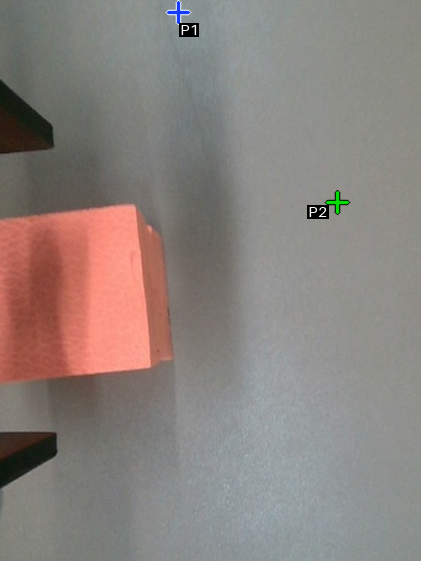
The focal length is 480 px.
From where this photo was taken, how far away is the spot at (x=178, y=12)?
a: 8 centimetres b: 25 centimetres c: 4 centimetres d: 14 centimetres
b: 25 centimetres

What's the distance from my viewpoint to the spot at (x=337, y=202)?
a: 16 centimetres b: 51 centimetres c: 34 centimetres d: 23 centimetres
d: 23 centimetres

